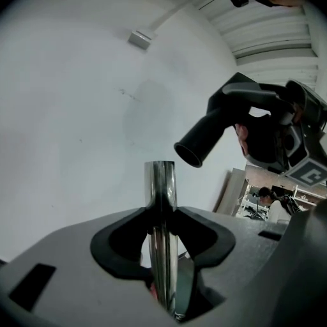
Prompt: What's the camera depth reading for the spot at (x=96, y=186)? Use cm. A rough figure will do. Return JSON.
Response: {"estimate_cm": 27}

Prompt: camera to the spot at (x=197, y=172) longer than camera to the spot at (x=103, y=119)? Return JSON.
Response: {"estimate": true}

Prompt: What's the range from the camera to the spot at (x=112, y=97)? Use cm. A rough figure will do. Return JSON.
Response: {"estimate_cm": 24}

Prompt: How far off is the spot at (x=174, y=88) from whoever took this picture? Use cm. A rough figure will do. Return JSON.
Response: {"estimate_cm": 36}

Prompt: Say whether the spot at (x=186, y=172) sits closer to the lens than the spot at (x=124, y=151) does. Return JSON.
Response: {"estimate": false}

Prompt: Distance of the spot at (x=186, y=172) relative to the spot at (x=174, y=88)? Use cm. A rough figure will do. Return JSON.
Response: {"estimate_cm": 41}

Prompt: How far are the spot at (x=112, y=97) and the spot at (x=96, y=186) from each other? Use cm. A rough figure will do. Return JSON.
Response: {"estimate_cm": 29}

